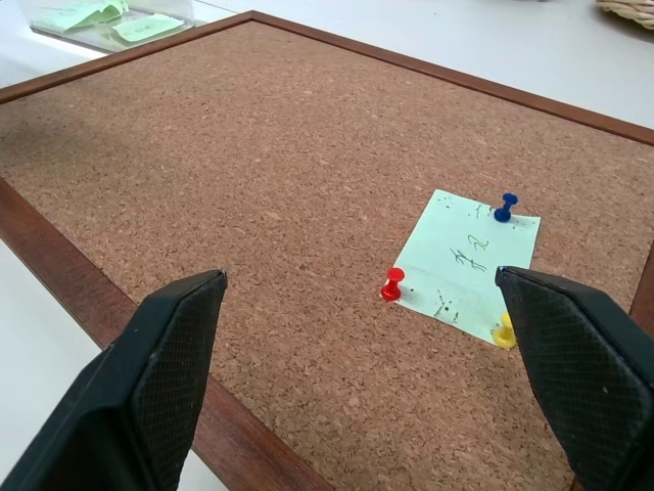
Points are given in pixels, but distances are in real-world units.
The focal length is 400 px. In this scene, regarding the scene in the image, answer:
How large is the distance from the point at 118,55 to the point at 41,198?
0.588 ft

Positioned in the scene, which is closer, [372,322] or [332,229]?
[372,322]

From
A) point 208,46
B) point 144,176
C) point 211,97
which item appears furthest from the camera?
point 208,46

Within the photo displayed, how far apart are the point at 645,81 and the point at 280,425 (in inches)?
15.29

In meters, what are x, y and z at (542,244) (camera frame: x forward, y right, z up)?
(0.176, 0.097, 0.001)

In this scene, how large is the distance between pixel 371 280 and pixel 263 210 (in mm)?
63

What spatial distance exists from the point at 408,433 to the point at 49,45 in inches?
17.56

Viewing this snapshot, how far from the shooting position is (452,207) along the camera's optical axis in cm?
19.2

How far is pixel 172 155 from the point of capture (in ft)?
0.721

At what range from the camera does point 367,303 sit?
153mm

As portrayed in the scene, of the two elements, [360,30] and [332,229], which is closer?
[332,229]

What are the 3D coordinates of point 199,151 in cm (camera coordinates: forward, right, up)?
(22.2, -6.8, 5.3)

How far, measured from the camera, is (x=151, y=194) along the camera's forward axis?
196mm

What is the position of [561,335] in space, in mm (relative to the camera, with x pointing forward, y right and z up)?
(76, 46, -17)

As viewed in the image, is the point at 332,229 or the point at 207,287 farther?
the point at 332,229

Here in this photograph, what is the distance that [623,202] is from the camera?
0.197m

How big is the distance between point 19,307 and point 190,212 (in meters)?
0.079

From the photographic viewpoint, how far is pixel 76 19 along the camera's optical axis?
0.385 metres

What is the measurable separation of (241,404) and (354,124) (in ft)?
0.586

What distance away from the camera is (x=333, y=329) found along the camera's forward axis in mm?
144

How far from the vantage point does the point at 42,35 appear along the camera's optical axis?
1.258ft

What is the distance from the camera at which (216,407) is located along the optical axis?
12.4 cm

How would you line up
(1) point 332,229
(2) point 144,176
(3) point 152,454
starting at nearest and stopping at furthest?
1. (3) point 152,454
2. (1) point 332,229
3. (2) point 144,176
